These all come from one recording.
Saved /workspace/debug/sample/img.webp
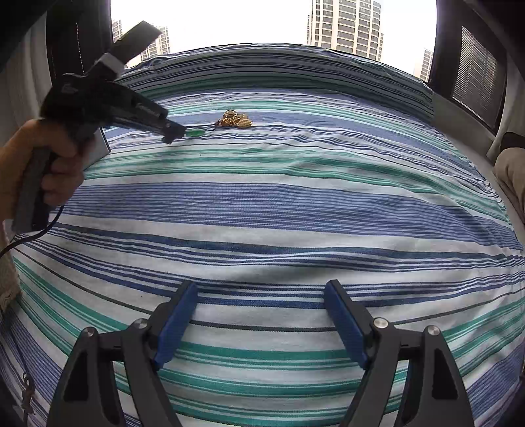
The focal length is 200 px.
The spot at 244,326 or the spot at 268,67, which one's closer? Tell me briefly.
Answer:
The spot at 244,326 is closer.
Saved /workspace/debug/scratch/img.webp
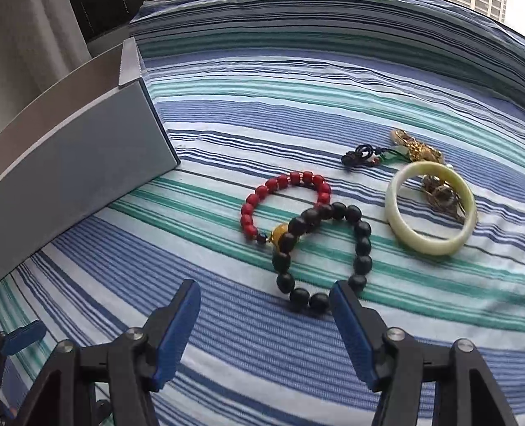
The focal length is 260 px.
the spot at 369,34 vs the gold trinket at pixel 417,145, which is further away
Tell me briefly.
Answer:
The spot at 369,34 is deeper.
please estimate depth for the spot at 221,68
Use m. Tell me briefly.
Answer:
I'd say 0.346m.
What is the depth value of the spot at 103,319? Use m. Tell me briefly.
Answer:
I'd say 0.150m.
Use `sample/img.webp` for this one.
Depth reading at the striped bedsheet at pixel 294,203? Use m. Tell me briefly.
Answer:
Close to 0.162m.
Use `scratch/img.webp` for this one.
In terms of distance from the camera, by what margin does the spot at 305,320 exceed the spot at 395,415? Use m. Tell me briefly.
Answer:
Close to 0.095m.
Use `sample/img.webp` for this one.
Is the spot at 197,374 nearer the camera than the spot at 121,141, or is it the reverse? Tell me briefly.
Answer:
I'd say the spot at 197,374.
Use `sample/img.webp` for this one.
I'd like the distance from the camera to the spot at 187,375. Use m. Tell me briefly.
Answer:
Estimated at 0.082m.
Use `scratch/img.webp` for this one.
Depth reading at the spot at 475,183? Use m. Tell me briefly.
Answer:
Maybe 0.165m.
